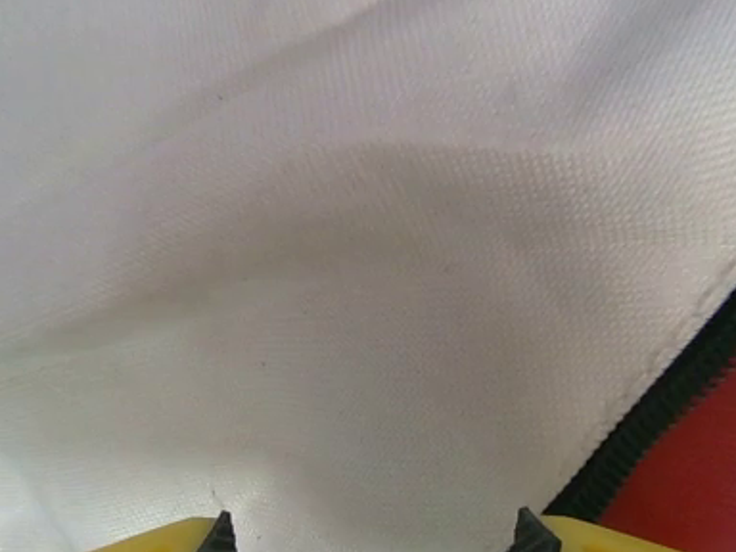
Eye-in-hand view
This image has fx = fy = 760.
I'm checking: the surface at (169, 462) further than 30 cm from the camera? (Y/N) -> N
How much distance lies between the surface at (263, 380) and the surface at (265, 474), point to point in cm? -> ~1.8 cm
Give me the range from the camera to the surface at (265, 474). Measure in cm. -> ~14.2 cm
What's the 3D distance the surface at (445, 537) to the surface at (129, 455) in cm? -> ~6.2 cm
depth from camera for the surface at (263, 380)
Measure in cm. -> ~14.1 cm
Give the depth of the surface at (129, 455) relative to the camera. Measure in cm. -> ~14.6 cm
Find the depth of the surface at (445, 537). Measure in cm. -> ~13.5 cm
